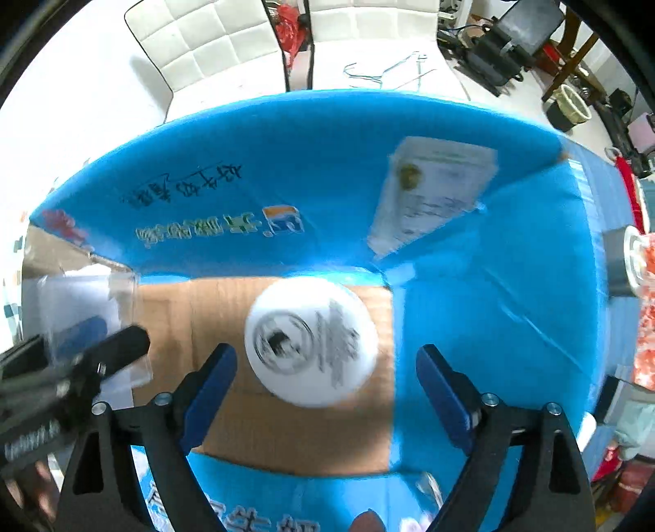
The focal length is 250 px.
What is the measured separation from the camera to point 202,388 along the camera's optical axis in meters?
0.08

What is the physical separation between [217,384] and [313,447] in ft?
0.37

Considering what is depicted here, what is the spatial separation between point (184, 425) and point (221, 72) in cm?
85.1

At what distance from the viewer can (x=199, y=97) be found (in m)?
0.50

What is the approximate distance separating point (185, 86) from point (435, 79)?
0.73 metres

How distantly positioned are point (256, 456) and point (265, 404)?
0.168 ft

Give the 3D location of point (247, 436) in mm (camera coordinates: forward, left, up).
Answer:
(164, 60, -123)

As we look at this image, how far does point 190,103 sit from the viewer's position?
50.1 cm

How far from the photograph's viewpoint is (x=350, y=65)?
0.49 meters

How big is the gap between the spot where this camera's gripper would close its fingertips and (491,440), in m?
0.09

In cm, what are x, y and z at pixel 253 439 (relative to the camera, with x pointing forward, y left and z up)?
(16.3, 5.6, -12.5)

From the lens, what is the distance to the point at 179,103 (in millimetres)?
505

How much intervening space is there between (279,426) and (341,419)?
4.7 cm

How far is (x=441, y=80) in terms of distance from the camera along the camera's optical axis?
46.1cm

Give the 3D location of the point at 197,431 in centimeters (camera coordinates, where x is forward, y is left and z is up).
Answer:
(7.0, 4.5, -5.5)

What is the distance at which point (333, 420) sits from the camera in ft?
0.53

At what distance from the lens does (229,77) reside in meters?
0.52

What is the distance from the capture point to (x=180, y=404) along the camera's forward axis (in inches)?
2.76

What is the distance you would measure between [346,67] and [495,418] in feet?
2.41
